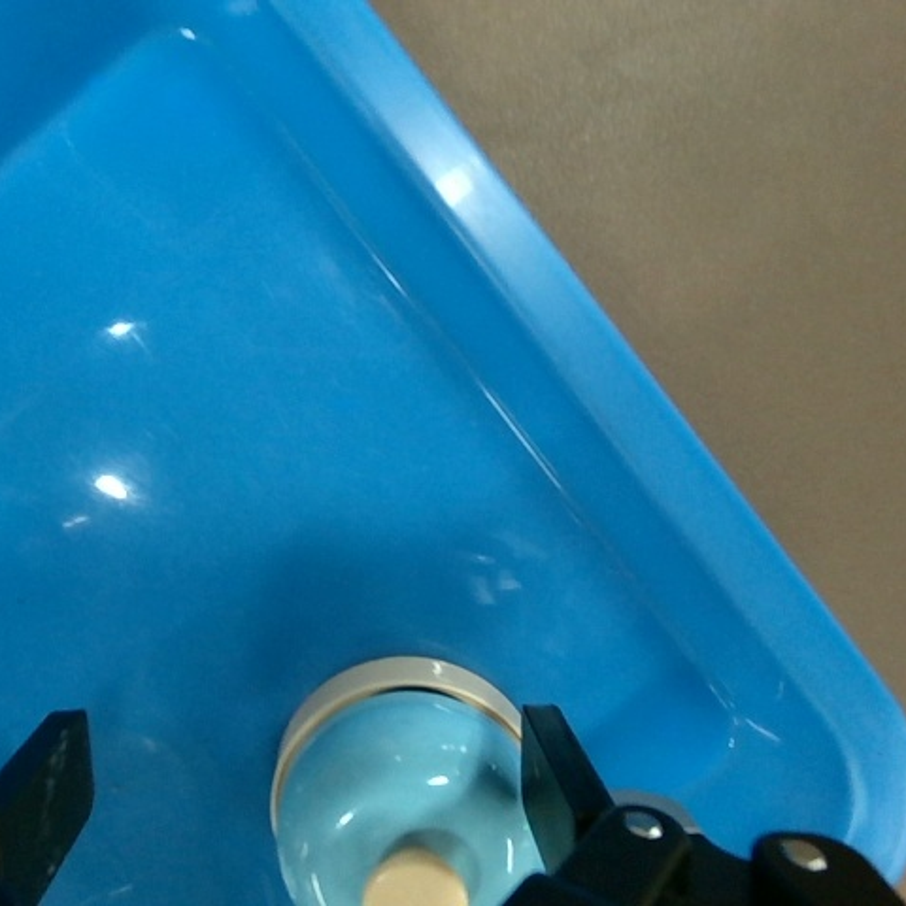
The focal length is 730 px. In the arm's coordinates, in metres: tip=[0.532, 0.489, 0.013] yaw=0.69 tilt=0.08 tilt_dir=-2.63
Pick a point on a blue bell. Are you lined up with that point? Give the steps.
Blue bell: at (397, 791)
Spot straight below the gripper: (307, 713)
Gap right in the image ~ 0.021 m
Gap up in the image ~ -0.008 m
Image right, in the arm's axes = (cos(yaw), sin(yaw)) = (cos(0.69), sin(0.69)) = (0.771, 0.637)
Image up, in the arm's axes = (-sin(yaw), cos(yaw)) = (-0.637, 0.771)
Move = gap right * image right + gap up * image up = 0.021 * (0.771, 0.637) + (-0.008) * (-0.637, 0.771) = (0.021, 0.007) m
New position = tip + move = (0.532, 0.489) + (0.021, 0.007) = (0.553, 0.496) m
Distance to move = sqrt(0.021**2 + 0.007**2) = 0.022 m
Lined up (within 0.02 m)? 0.022 >= 0.02, so no
